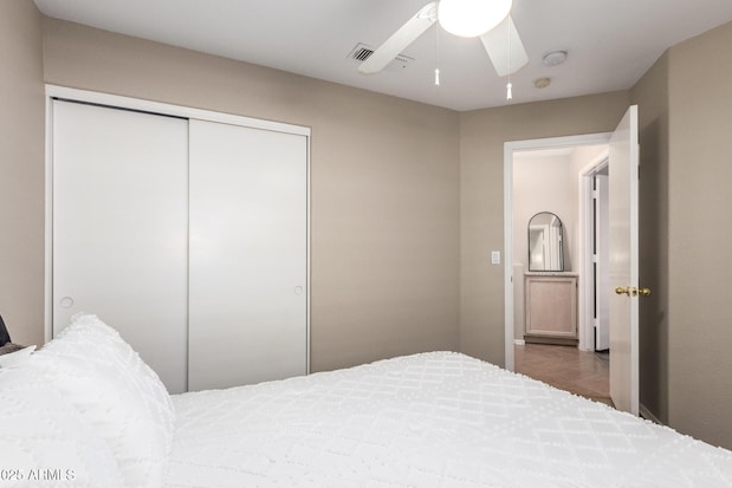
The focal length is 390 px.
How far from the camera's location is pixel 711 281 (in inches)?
86.6

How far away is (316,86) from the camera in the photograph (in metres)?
2.91

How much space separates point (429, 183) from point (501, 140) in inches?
29.3

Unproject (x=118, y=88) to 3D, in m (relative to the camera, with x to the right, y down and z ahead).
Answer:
(-1.45, -0.91, 2.28)

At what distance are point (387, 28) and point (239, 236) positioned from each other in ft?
5.23

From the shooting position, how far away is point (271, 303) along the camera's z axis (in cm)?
272

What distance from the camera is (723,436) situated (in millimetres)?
2118

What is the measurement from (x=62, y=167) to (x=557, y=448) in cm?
270

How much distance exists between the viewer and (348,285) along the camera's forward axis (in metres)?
3.01

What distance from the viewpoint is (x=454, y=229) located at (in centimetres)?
351

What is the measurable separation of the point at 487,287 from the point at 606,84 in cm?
184

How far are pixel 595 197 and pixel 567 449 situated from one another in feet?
14.2

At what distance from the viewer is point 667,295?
2410 millimetres

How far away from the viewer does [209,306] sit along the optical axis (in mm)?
2526

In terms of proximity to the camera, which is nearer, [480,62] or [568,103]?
[480,62]

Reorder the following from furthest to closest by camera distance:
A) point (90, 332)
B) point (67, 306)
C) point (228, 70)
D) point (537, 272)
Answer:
point (537, 272) > point (228, 70) > point (67, 306) > point (90, 332)

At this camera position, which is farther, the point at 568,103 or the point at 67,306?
the point at 568,103

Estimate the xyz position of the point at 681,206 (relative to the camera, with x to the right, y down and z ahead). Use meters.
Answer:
(1.94, -0.23, 2.35)

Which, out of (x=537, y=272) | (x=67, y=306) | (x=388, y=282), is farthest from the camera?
(x=537, y=272)

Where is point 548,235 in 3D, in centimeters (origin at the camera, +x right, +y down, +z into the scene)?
(248, -11, 524)

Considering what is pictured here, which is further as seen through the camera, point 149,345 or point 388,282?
point 388,282

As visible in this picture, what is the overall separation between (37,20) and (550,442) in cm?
303

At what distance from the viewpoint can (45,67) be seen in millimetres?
2138
